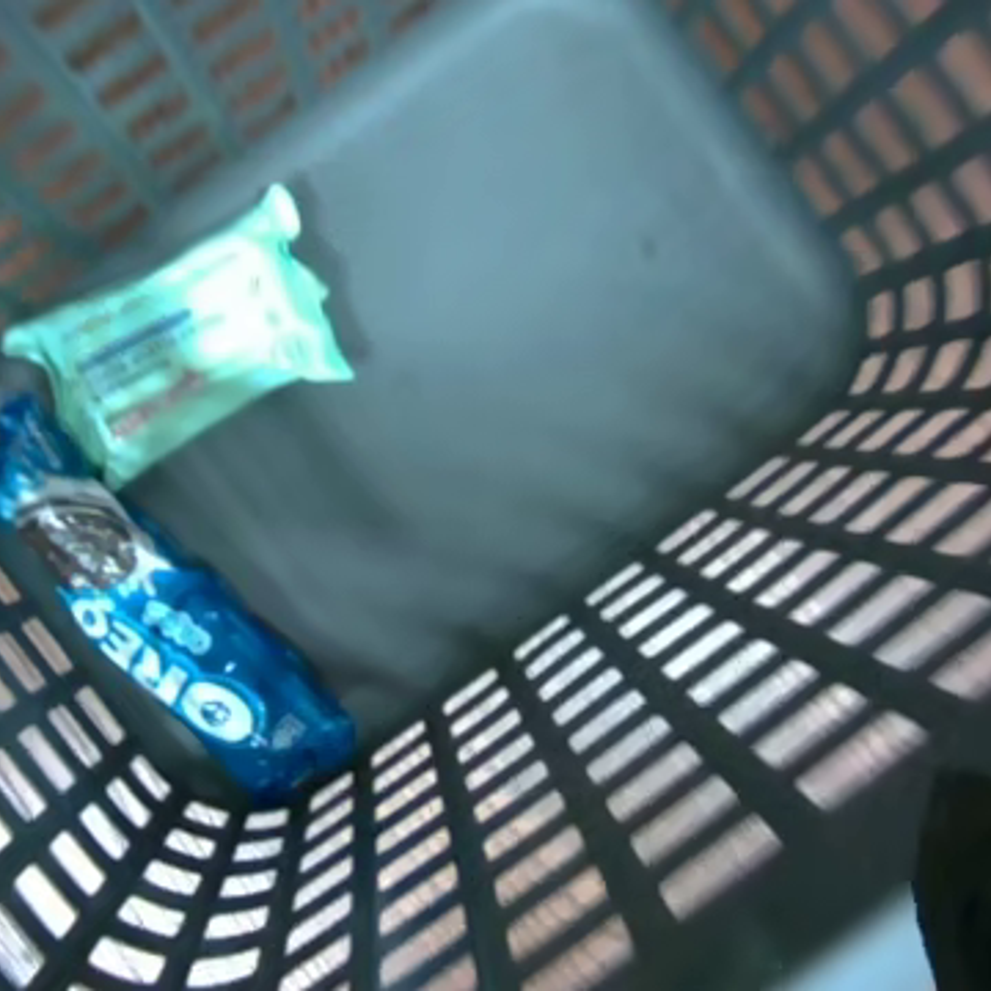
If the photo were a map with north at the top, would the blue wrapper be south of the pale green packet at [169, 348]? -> yes
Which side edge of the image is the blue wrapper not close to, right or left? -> right
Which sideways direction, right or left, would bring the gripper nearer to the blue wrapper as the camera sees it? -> left
